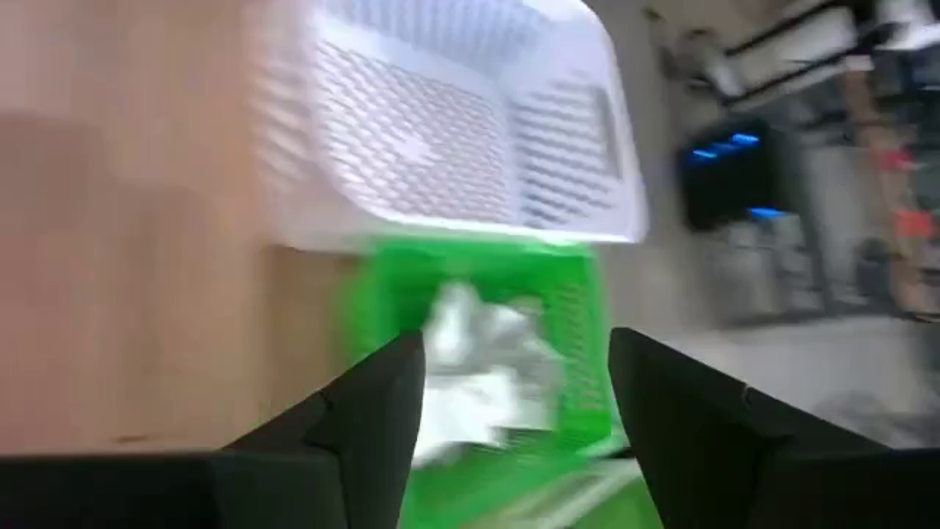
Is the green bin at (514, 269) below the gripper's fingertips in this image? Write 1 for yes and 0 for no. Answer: 0
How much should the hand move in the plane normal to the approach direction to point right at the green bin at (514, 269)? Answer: right: 0.4 inches and down: 1.7 inches
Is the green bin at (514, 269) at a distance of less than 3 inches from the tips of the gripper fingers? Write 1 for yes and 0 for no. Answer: 0
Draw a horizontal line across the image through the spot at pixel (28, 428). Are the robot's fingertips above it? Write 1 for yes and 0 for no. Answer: 1
